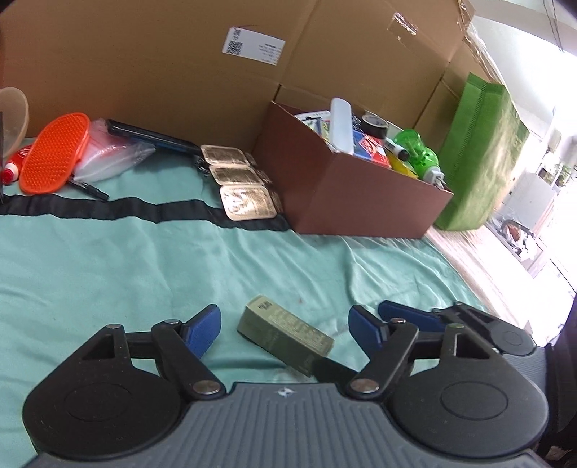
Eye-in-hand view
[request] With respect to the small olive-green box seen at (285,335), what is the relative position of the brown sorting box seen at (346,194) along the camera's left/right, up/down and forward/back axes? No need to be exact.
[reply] 7 centimetres right / 11 centimetres up / 13 centimetres forward
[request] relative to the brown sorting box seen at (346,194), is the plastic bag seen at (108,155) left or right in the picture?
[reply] left
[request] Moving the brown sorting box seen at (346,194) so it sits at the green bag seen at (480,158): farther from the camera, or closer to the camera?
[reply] farther
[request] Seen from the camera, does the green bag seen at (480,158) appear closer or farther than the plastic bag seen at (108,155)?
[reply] farther
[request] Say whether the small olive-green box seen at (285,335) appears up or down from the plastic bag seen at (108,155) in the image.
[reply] down
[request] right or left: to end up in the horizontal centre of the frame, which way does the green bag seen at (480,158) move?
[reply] left
